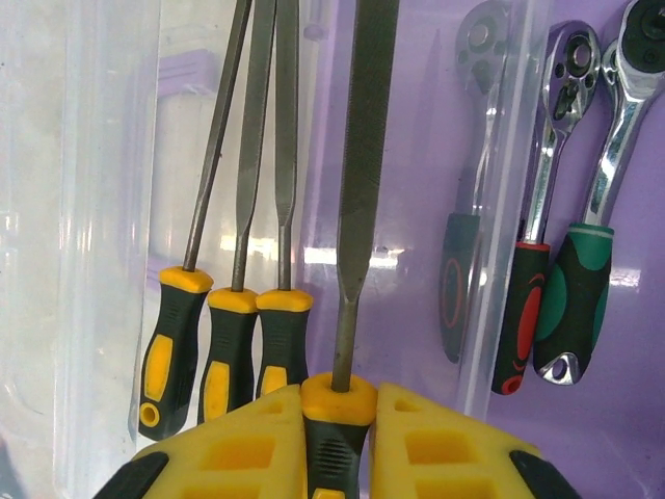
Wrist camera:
Q1. How far away does the open purple case at pixel (422, 125) sit from the point where this was shot in cm? Roughly is fine.
A1. 19 centimetres

Q2. How far away does the spot at (424, 345) sit from the point where this was shot in cm? Roughly is fine.
A2. 19 centimetres

Q3. How far away does the yellow-handled file at pixel (367, 156) sit from the point where this was shot in cm? Roughly is fine.
A3. 8 centimetres

Q4. How far away does the spot at (479, 455) sit from the point where this was shot in cm? Roughly is fine.
A4. 6 centimetres

Q5. How far away does the spot at (131, 85) sit from the point where this was shot in cm? Roughly is fine.
A5. 23 centimetres

Q6. How far away does the spot at (280, 40) sit from the point where this was shot in cm? Roughly is fine.
A6. 12 centimetres

